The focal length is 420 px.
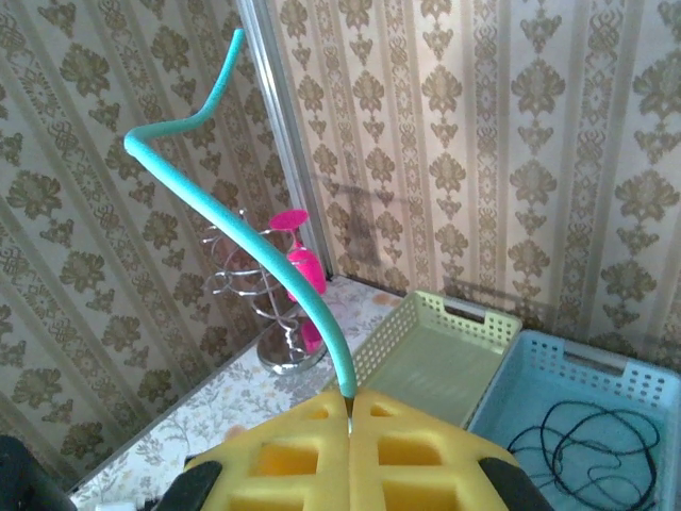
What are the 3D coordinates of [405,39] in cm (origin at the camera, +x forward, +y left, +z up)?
(62.6, -9.5, 32.6)

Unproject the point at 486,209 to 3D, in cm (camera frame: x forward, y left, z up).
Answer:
(68.8, -23.8, 7.6)

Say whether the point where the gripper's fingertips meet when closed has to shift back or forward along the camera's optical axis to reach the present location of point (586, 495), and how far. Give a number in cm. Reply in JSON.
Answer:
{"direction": "forward", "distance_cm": 41.9}

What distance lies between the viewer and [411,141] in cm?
71.7

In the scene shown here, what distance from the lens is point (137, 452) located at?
2.283ft

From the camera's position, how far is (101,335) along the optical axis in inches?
27.79

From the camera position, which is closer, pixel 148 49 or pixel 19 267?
pixel 19 267

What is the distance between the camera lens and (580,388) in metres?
0.628

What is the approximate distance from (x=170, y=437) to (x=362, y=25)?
75.9 cm

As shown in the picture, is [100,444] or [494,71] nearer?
[494,71]

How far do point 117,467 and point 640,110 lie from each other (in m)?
0.913

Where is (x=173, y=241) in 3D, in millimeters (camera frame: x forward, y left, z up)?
(765, 313, 26)

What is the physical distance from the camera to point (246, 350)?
0.868 meters

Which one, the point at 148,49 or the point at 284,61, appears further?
the point at 284,61

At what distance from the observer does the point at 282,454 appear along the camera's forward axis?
0.073 m

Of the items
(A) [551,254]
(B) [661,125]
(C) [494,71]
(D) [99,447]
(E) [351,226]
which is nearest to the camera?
(B) [661,125]

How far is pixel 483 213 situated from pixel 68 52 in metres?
0.670

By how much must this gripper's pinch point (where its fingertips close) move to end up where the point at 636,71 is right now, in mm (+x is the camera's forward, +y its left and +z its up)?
(374, -333, 244)

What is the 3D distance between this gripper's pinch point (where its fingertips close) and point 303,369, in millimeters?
718

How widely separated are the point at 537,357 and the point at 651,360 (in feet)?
0.551

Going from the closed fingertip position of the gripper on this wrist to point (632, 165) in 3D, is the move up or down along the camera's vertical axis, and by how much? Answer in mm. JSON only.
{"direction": "up", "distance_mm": 148}

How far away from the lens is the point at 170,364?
81.8cm

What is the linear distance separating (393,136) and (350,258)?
349 millimetres

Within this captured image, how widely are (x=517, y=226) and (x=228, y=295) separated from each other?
0.586 metres

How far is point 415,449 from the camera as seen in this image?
0.239 ft

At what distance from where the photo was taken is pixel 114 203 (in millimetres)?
673

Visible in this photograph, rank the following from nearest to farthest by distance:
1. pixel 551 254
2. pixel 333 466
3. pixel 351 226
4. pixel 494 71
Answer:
1. pixel 333 466
2. pixel 494 71
3. pixel 551 254
4. pixel 351 226
